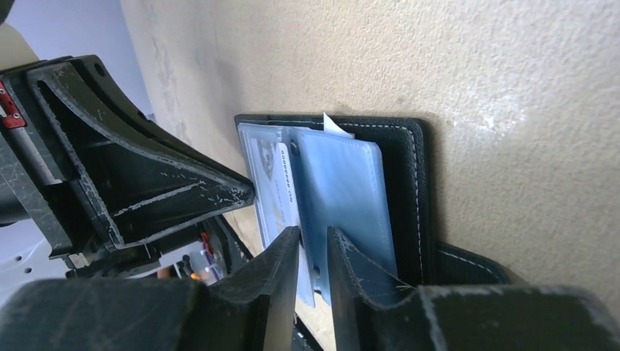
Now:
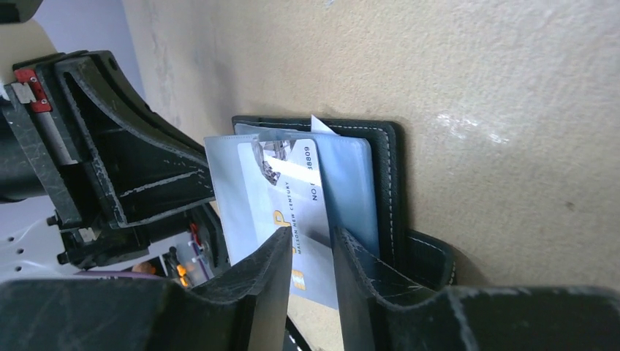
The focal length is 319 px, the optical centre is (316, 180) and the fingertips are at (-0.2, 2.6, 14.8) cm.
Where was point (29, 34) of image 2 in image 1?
[2, 41]
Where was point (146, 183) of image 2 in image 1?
[143, 199]
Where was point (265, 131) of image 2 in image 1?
[275, 130]
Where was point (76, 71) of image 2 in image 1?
[51, 79]
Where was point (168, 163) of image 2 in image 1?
[166, 176]
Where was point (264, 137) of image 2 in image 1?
[273, 138]
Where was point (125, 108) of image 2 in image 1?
[114, 118]
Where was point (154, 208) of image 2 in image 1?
[154, 225]
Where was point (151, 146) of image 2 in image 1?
[145, 158]
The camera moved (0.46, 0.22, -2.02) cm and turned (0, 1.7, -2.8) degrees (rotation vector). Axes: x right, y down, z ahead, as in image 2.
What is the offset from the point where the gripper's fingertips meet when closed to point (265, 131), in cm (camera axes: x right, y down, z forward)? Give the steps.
In image 1: (275, 130)
Lens distortion: small
Corrected for the turn = (275, 130) rotated by (0, -1.7, 2.8) degrees = (268, 128)
Parallax in x = 268 − 265 = 3 px, too small to triangulate
Depth ≈ 16.9 cm
Right of the camera = (x − centre x) × depth ÷ focal length = (265 − 316) × 16.9 ÷ 319 = -2.7 cm
Down from the camera = (y − centre y) × depth ÷ focal length = (131 − 180) × 16.9 ÷ 319 = -2.6 cm
Offset = (right, down, depth) − fingertips = (-2.7, -2.6, 16.9) − (-0.2, 2.6, 14.8) = (-2.5, -5.2, 2.1) cm
Between the fingers? no
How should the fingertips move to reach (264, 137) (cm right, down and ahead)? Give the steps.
In image 1: (273, 138)
Lens distortion: small
Corrected for the turn = (273, 138) rotated by (0, -1.7, 2.8) degrees = (265, 136)
Parallax in x = 265 − 264 = 1 px, too small to triangulate
Depth ≈ 16.2 cm
Right of the camera = (x − centre x) × depth ÷ focal length = (264 − 316) × 16.2 ÷ 319 = -2.6 cm
Down from the camera = (y − centre y) × depth ÷ focal length = (137 − 180) × 16.2 ÷ 319 = -2.2 cm
Offset = (right, down, depth) − fingertips = (-2.6, -2.2, 16.2) − (-0.2, 2.6, 14.8) = (-2.4, -4.8, 1.4) cm
Between the fingers? no
